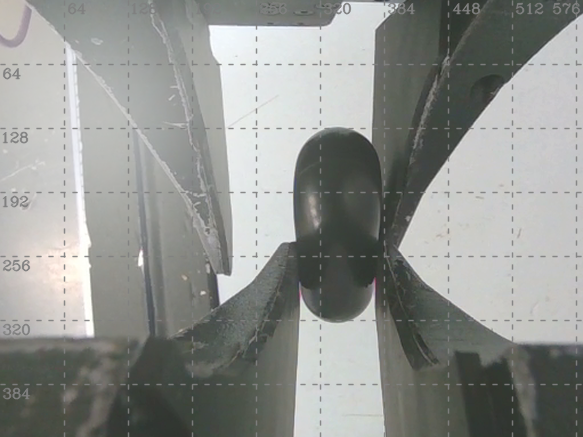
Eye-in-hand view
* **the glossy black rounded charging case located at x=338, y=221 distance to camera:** 13 cm.
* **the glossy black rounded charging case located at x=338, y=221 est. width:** 2 cm.
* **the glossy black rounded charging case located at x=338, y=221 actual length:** 6 cm.
